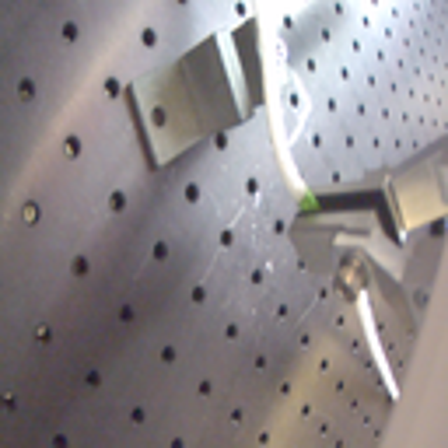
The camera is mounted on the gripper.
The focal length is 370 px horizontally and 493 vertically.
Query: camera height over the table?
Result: about 14.2 cm
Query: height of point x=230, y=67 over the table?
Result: about 2.8 cm
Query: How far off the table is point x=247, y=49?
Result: about 2.2 cm
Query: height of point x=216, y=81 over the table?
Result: about 2.1 cm
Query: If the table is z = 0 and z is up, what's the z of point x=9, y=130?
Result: about 0.0 cm
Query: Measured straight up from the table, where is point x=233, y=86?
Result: about 2.9 cm
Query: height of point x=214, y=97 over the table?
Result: about 1.7 cm
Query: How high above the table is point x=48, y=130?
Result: about 0.0 cm
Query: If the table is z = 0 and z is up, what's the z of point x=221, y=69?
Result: about 2.6 cm
